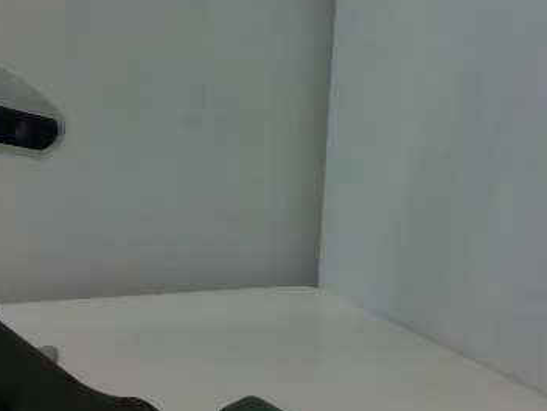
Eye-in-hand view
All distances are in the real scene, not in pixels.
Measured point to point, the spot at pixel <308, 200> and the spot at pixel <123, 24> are 25.9 cm apart.
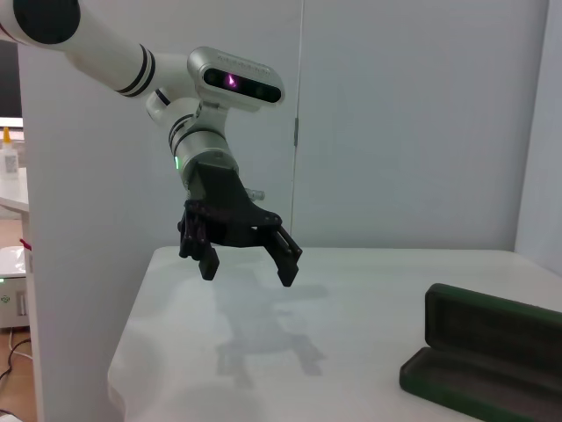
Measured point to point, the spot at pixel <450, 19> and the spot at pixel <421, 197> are 27.1 cm apart.
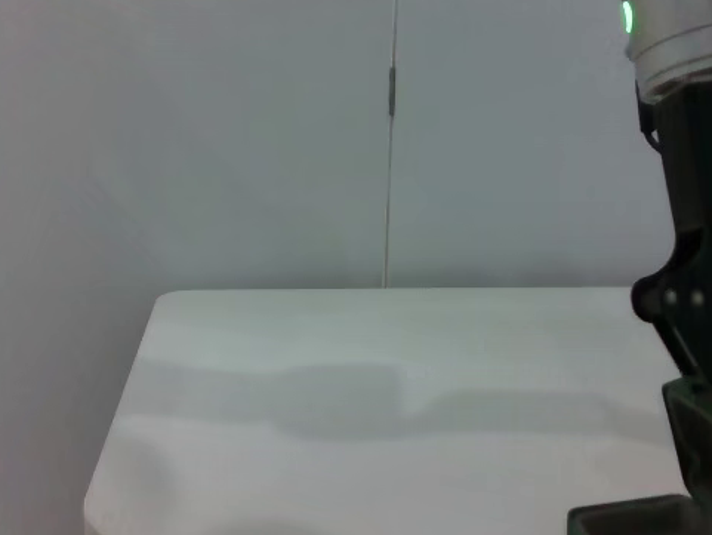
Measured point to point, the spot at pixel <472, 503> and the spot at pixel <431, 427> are 8.6 cm apart.
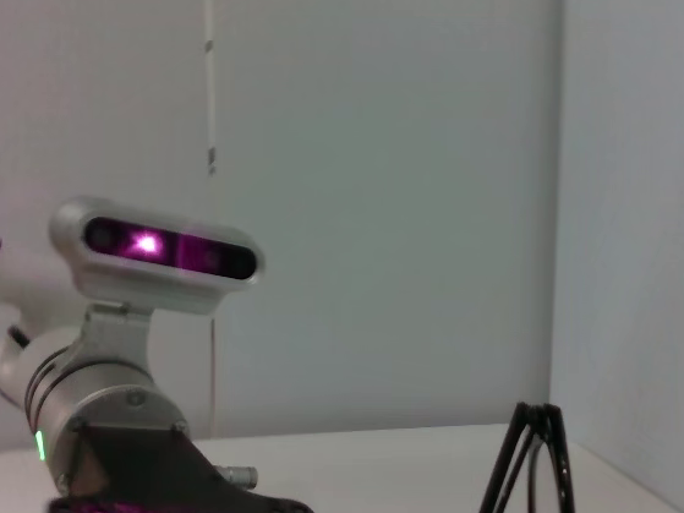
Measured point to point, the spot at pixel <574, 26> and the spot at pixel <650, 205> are 23.0 cm apart.
